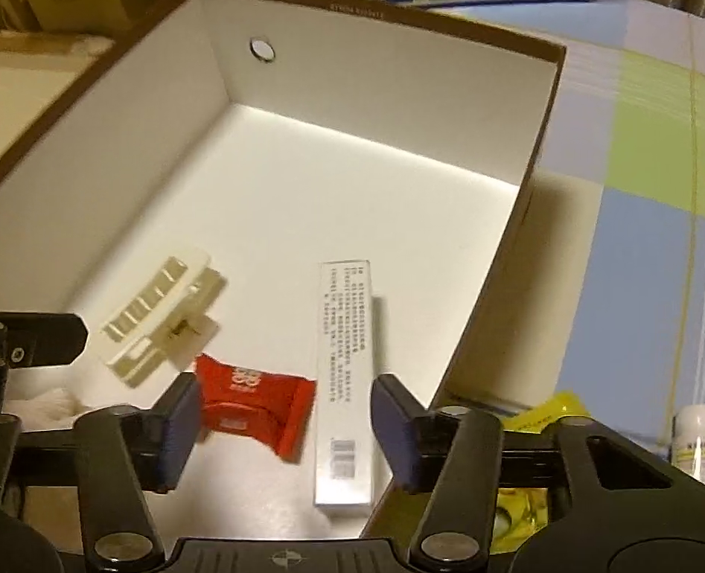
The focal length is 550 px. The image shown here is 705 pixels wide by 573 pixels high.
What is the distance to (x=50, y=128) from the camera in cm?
26.3

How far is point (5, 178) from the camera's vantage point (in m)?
0.247

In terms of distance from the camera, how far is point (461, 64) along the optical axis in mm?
289

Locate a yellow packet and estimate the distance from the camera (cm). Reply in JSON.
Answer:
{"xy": [548, 407], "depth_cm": 27.7}

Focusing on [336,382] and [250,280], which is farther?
[250,280]

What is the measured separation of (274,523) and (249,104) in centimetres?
29.9

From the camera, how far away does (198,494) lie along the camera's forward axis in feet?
0.867

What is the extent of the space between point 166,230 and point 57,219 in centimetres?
7.8

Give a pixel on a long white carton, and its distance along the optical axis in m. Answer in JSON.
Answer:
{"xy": [346, 379], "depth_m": 0.252}

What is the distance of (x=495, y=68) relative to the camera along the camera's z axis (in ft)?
0.921

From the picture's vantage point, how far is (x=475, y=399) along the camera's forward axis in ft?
0.942

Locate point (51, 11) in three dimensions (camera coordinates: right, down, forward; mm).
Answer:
(-640, -595, 967)

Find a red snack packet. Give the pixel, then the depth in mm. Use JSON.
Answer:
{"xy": [258, 399], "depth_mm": 266}

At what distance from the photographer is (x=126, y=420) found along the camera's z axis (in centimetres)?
9.3

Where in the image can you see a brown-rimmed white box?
(548, 125)

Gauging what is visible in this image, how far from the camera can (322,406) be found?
0.806 feet

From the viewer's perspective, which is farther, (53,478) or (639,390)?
(639,390)

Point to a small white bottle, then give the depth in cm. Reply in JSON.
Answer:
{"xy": [693, 441], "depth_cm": 23.8}

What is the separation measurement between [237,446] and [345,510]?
7.6 cm

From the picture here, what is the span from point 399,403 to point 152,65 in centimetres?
29.3

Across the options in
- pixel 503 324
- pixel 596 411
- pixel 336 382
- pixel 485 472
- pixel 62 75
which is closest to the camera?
pixel 485 472

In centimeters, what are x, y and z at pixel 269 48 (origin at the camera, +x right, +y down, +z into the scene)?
(-5.3, -15.9, 34.6)
